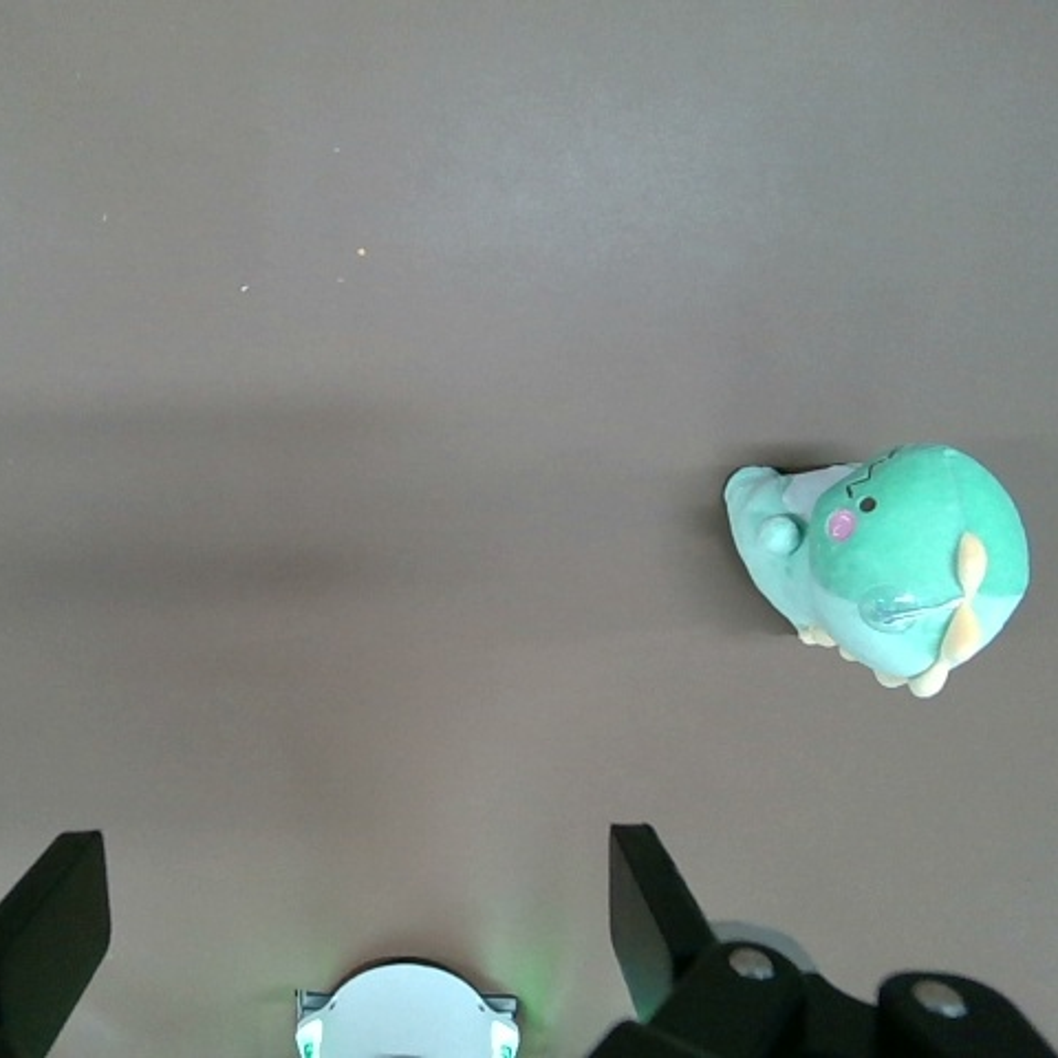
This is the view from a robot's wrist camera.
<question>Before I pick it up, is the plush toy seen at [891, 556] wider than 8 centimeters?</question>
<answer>yep</answer>
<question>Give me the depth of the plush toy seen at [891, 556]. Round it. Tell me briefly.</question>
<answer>The distance from the camera to the plush toy seen at [891, 556] is 43 centimeters.</answer>
